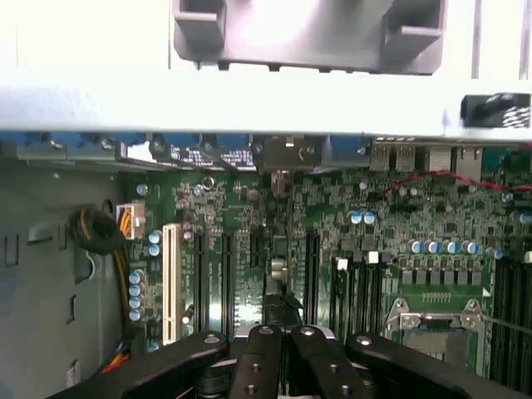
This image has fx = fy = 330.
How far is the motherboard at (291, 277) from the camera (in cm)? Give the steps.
Physical span ~ 29.0 cm
Edge pixels: (131, 285), (525, 266)
Span in pixels = sqrt((525 - 131)**2 + (285 - 266)**2) = 394 px
Distance from the camera = focal length * physical span / span in pixels = 330 * 29.0 / 394 = 24.3 cm
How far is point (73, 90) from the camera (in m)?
0.088
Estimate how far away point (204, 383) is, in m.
0.093
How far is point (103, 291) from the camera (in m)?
0.220
